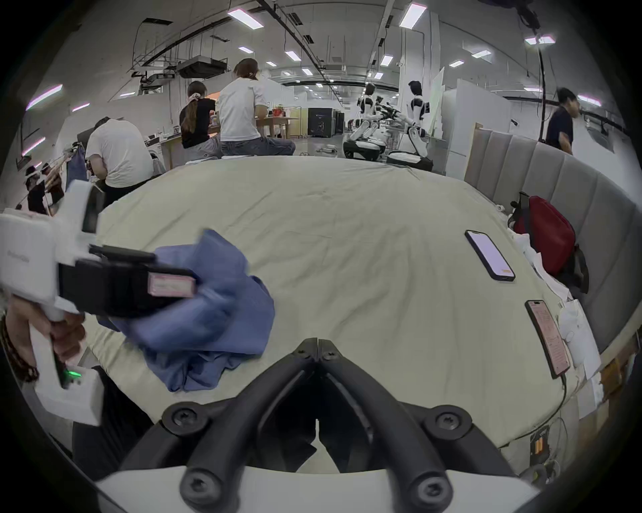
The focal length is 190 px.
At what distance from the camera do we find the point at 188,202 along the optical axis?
0.462 metres

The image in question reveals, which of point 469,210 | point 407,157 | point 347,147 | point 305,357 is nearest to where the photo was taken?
point 305,357

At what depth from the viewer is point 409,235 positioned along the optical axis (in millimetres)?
353

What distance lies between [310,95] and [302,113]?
33.43 inches

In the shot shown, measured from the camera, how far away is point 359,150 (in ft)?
10.157

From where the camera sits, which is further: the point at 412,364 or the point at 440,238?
the point at 440,238

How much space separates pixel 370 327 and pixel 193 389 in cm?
20.1

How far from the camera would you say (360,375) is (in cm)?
6.9

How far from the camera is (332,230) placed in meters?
0.351

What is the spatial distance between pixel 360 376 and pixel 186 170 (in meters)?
1.281

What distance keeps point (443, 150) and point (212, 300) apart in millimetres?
3518

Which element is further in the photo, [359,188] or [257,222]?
[359,188]

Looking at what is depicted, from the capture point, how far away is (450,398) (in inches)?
5.01

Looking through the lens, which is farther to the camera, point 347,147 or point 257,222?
point 347,147

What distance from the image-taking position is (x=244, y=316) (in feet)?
0.571

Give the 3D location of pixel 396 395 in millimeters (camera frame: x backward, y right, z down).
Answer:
(-140, 71, 131)

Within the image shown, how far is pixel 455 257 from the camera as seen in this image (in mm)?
306

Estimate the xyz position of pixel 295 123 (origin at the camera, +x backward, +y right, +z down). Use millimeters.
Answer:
(-6098, -980, -5143)

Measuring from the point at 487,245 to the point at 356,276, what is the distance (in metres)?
0.347

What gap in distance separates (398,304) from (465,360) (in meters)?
0.115

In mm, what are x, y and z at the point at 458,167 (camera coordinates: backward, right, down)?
(-2214, 2115, -1372)

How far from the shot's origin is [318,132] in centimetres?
625.7

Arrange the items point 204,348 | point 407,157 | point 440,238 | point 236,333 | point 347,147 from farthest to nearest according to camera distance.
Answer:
1. point 347,147
2. point 407,157
3. point 440,238
4. point 236,333
5. point 204,348
